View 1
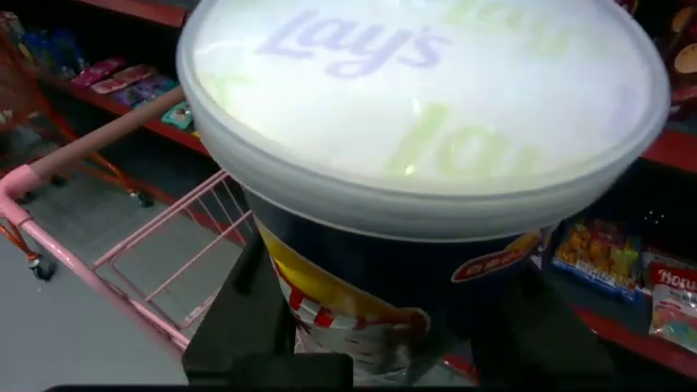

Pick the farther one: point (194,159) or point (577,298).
Point (194,159)
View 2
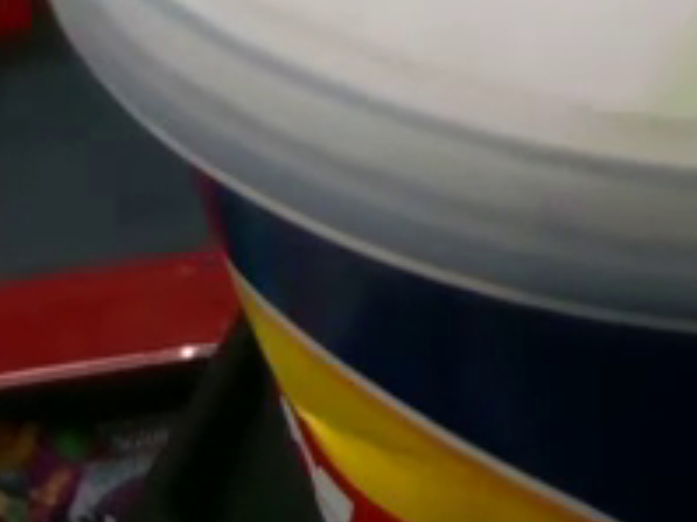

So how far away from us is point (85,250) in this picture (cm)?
About 43.8 centimeters
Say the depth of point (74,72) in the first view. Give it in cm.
About 143.1 centimeters
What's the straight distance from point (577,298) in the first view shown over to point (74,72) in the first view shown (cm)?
About 190.9 centimeters
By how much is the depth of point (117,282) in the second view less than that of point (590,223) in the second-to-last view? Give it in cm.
39.9 centimeters
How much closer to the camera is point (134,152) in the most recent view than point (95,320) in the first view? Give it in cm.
85.3 centimeters
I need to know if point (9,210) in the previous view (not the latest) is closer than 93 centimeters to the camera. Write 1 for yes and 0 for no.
1
